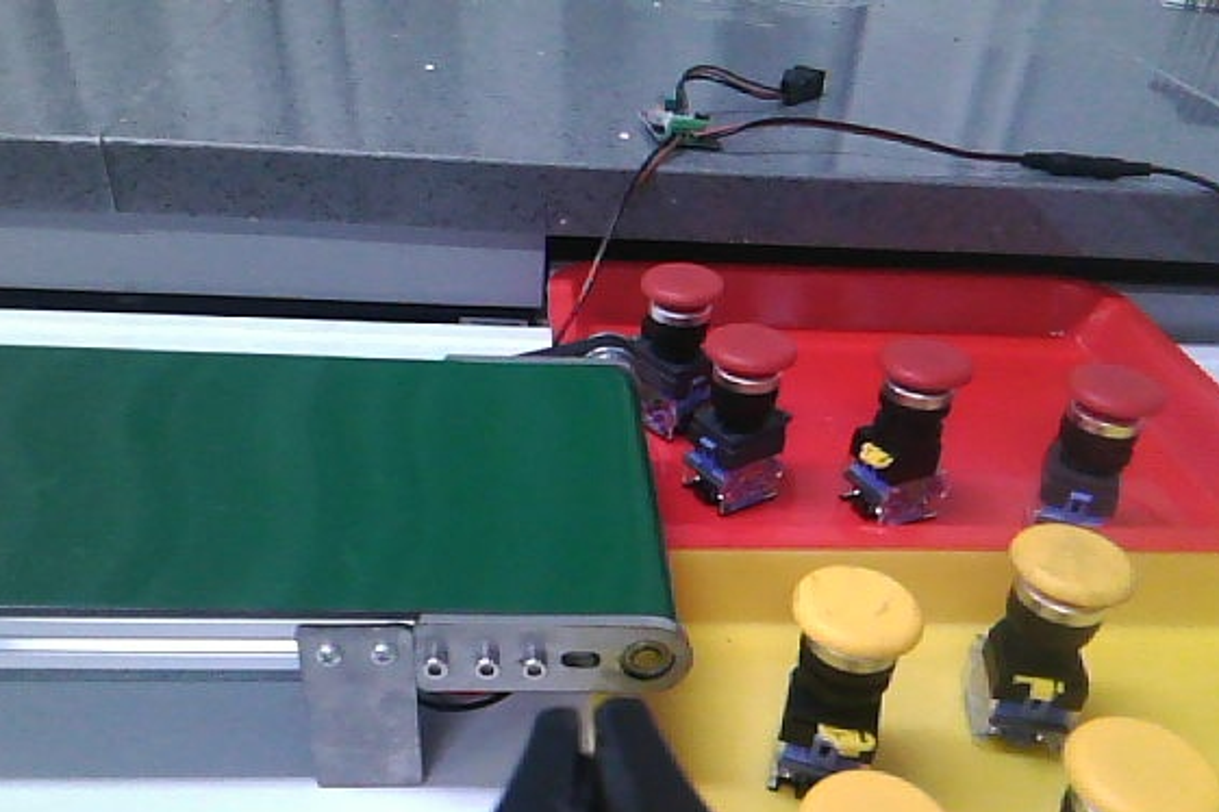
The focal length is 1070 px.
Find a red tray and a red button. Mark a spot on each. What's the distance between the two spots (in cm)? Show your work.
Red tray: pixel (1204, 478), depth ≈ 50.5 cm
Red button: pixel (755, 352), depth ≈ 43.0 cm
Difference across the image ≈ 22.7 cm
Depth difference = 50.5 - 43.0 = 7.5 cm
Straight-line distance = √(difference across the image² + depth difference²) = √(22.7² + 7.5²) = 23.9 cm
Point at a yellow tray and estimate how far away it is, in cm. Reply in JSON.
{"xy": [1185, 656], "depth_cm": 41.2}
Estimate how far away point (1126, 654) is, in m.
0.411
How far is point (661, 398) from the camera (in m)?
0.502
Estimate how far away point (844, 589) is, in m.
0.318
